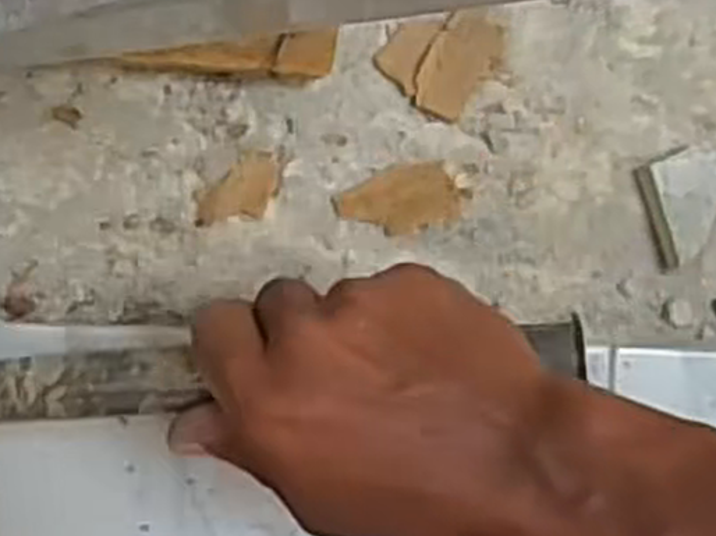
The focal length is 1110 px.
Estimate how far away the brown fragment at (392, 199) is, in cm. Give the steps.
Opposite edges: (340, 217), (456, 179)
True size ≈ 5.2 cm
Size in pixels = sqrt((456 - 340)^2 + (217 - 179)^2) = 122 px
Distance = focal length * true size / size in pixels = 1110 * 5.2 / 122 = 47.3 cm
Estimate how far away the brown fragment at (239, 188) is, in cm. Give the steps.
Opposite edges: (199, 193), (277, 193)
True size ≈ 3.3 cm
Size in pixels = 277 - 199 = 78 px
Distance = focal length * true size / size in pixels = 1110 * 3.3 / 78 = 47.0 cm
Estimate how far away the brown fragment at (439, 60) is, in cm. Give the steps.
Opposite edges: (373, 61), (504, 61)
True size ≈ 5.6 cm
Size in pixels = 504 - 373 = 131 px
Distance = focal length * true size / size in pixels = 1110 * 5.6 / 131 = 47.5 cm
